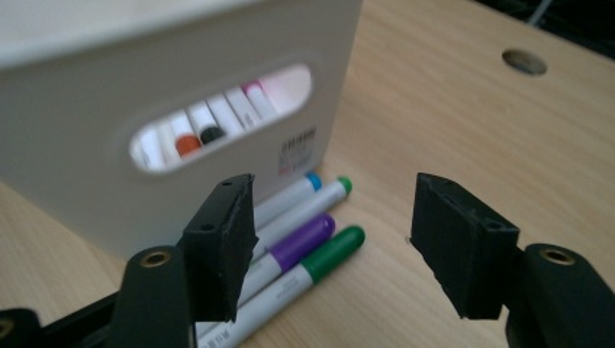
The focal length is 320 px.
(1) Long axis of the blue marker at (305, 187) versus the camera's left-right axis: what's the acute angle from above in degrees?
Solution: 37
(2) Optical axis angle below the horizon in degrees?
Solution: 55
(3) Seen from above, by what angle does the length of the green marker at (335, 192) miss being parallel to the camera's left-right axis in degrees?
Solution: 39
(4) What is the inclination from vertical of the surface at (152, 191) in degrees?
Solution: 3
